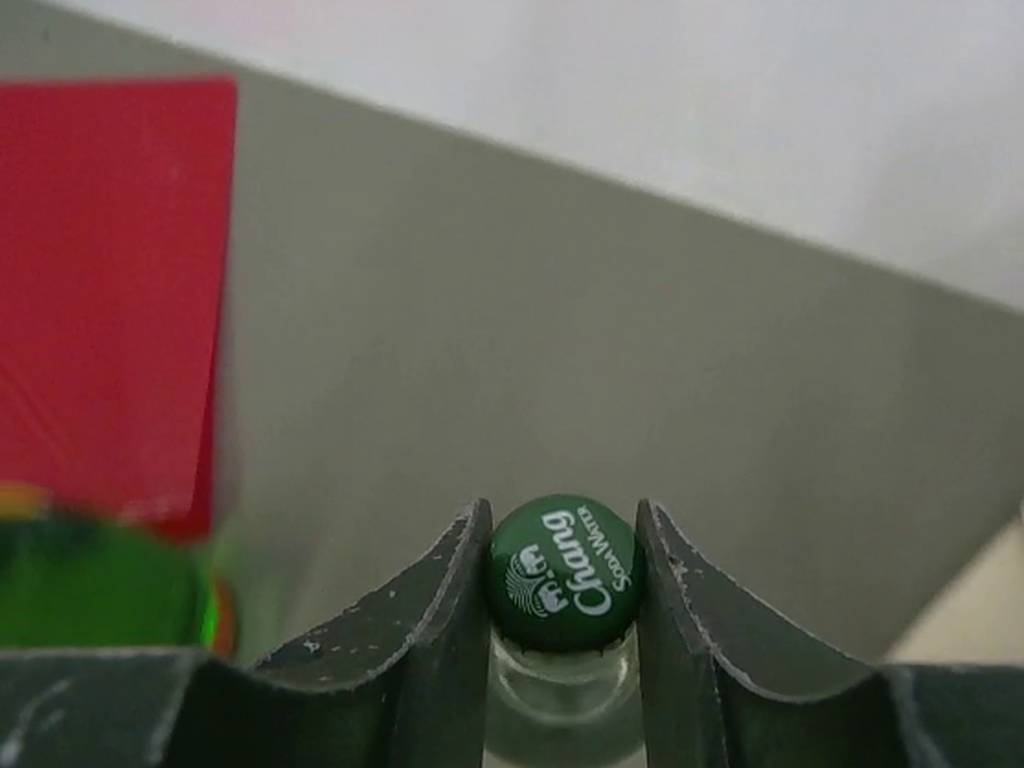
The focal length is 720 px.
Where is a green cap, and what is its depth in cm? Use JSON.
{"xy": [565, 570], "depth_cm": 10.6}
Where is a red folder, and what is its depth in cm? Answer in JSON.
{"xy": [116, 168], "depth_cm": 33.1}
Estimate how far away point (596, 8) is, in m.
0.28
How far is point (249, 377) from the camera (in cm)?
30.2
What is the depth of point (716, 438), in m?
0.31
